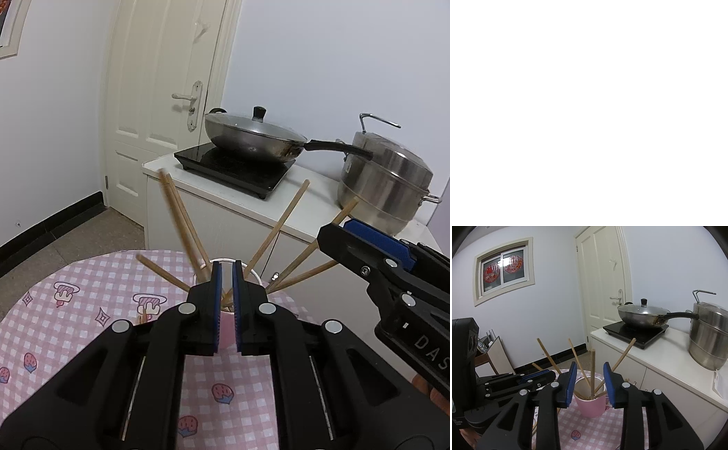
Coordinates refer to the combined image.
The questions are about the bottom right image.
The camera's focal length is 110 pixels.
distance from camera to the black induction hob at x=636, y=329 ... 52.9 cm
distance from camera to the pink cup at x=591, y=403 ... 20.7 cm
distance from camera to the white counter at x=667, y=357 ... 34.6 cm
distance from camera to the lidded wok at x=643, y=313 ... 42.3 cm
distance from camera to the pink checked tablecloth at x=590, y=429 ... 21.1 cm
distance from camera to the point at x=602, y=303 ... 122.1 cm
